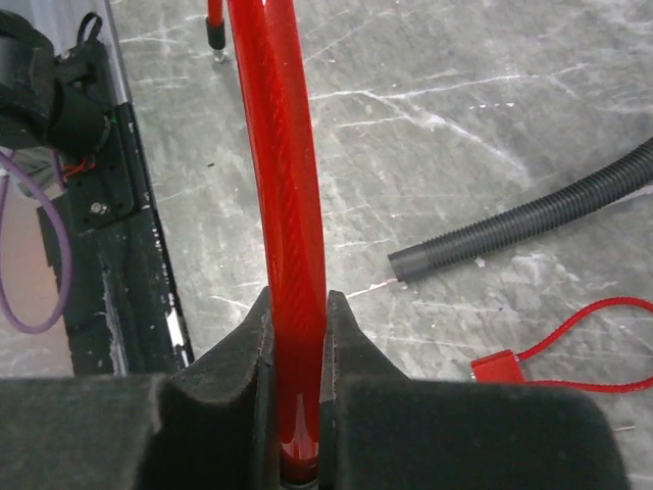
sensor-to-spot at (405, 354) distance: 346 millimeters.
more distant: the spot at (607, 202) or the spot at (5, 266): The spot at (5, 266).
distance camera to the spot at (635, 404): 302 millimeters.
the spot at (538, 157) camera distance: 340 millimeters.
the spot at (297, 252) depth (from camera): 94 millimeters.
